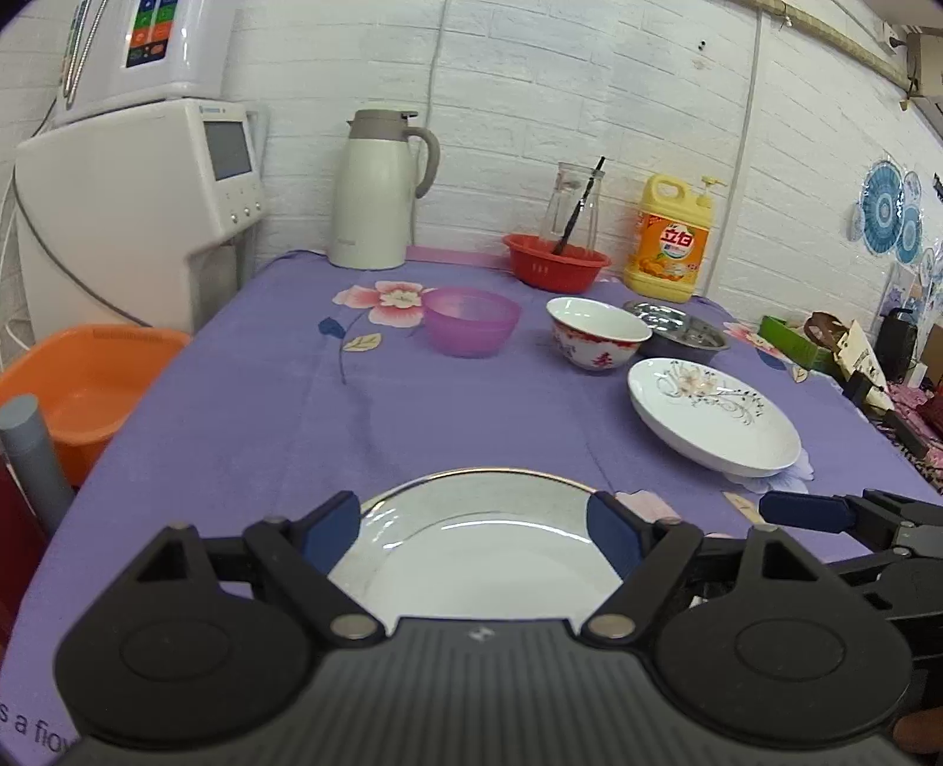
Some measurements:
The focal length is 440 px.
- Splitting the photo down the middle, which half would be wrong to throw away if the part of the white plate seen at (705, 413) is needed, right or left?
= right
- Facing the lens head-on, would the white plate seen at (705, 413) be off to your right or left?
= left
